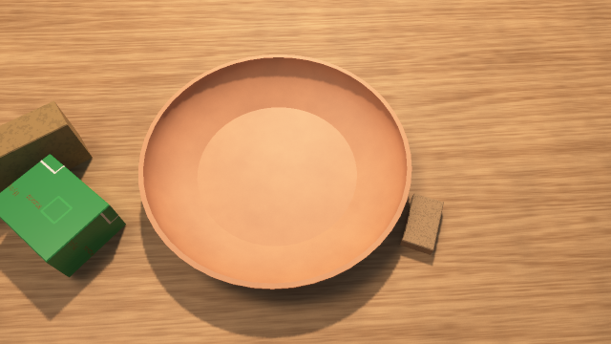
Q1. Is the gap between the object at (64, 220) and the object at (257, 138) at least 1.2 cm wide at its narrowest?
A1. Yes

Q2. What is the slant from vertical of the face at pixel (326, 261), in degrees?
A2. 57°

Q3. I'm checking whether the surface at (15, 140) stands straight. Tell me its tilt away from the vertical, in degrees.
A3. 90°

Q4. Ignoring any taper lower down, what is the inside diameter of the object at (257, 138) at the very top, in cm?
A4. 24.2 cm

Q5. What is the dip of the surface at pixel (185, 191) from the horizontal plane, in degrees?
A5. 23°

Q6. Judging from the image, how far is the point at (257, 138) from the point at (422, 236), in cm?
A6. 19.0 cm

